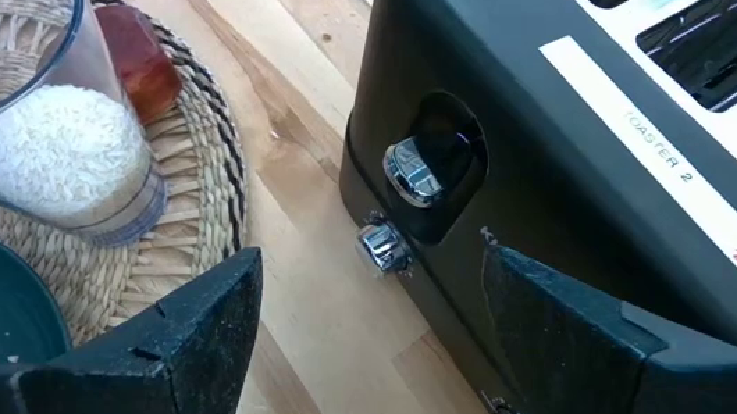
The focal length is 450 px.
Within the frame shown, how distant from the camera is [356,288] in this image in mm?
258

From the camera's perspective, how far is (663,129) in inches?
4.55

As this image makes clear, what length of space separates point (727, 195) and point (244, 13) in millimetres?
310

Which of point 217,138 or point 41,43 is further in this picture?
point 217,138

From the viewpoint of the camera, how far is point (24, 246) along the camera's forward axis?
0.24 m

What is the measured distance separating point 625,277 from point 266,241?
194mm

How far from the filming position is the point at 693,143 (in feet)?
0.38

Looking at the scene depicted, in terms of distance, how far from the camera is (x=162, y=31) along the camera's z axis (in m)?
0.30

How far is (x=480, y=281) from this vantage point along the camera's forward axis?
0.536 feet

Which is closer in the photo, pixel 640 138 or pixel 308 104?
pixel 640 138

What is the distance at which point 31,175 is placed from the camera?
15.4 cm

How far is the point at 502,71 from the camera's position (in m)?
0.12

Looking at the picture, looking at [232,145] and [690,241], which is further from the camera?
[232,145]

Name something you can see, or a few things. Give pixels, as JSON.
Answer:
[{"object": "glass", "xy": [73, 161]}]

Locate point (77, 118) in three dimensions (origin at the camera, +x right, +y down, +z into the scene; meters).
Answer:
(-0.103, -0.031, 0.151)

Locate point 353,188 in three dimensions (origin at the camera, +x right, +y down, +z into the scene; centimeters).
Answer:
(-0.8, -1.0, 24.0)

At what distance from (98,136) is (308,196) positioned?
0.13 metres

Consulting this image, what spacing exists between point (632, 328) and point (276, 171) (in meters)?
0.23
